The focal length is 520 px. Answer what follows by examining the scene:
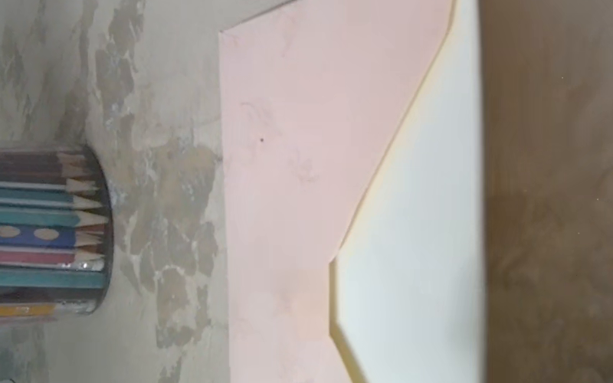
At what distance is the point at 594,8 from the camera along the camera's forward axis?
90mm

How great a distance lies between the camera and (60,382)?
0.350m

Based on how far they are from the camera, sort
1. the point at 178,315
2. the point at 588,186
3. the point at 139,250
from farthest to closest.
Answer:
1. the point at 139,250
2. the point at 178,315
3. the point at 588,186

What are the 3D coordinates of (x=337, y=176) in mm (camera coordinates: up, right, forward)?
(4, 10, 151)

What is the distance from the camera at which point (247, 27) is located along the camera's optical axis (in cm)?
18.3

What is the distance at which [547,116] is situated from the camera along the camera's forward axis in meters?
0.099

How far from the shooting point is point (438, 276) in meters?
0.118

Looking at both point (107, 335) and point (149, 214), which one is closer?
point (149, 214)

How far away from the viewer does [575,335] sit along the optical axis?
0.097 meters

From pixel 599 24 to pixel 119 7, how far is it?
0.741 ft

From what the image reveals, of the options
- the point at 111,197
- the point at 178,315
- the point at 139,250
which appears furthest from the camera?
the point at 111,197

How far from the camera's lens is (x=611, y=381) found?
0.299 ft

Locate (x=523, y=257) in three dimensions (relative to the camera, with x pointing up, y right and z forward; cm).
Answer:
(-1.4, 4.7, 10.5)

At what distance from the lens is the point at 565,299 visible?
0.322 feet

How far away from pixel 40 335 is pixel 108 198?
0.465 feet

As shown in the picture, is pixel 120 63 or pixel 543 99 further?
pixel 120 63

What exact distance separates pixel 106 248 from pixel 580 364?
0.764 feet

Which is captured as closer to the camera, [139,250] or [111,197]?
[139,250]

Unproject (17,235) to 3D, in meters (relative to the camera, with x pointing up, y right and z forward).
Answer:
(-0.017, -0.116, 0.258)

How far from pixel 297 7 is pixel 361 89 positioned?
0.037 metres

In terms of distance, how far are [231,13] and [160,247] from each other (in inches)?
3.95

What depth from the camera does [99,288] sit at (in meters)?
0.284

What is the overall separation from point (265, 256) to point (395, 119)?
71mm
